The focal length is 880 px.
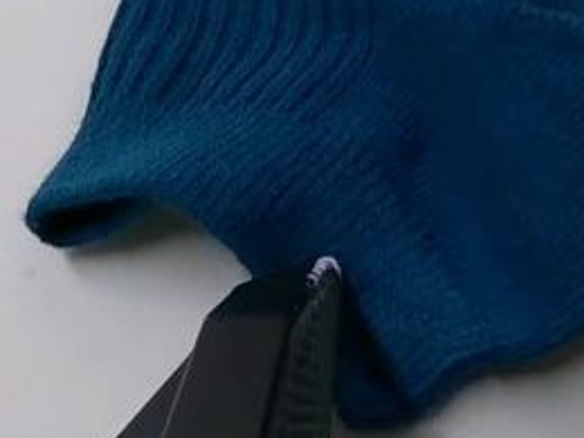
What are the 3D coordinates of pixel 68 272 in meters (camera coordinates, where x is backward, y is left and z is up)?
(-0.114, 0.027, -0.007)

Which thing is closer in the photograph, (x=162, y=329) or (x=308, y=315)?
(x=308, y=315)

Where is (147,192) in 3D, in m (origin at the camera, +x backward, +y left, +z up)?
(-0.106, 0.017, 0.003)

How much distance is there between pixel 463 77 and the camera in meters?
0.10

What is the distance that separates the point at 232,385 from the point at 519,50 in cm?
5.6

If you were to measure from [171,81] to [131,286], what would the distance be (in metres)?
0.03

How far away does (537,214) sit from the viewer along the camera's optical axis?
97 mm

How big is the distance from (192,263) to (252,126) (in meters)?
0.02

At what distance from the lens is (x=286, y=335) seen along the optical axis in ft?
0.25

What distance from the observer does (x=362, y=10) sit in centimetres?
11.3

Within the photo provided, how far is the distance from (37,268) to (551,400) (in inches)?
2.56

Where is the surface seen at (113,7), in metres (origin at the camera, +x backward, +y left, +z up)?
(-0.132, 0.026, 0.031)

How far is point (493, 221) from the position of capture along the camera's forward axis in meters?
0.10

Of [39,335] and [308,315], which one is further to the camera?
[39,335]

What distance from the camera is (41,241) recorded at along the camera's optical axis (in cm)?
11.3

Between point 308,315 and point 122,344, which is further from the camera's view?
point 122,344

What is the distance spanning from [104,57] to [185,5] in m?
0.01

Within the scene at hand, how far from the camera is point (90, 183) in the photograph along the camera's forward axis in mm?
108

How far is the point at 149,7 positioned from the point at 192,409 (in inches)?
2.73

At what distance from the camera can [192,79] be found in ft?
0.38

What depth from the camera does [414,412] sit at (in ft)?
0.31
